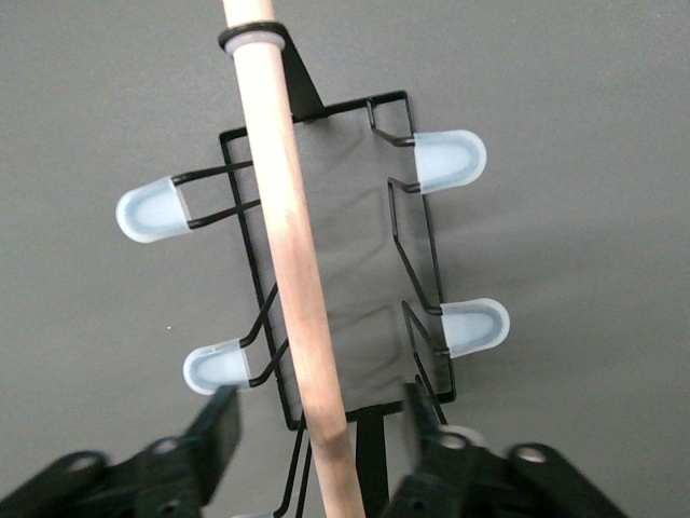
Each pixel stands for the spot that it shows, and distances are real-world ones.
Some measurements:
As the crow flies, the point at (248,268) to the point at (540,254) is 21 centimetres.
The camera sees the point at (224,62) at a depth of 28 centimetres.
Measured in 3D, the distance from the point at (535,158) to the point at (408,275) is 12 centimetres.
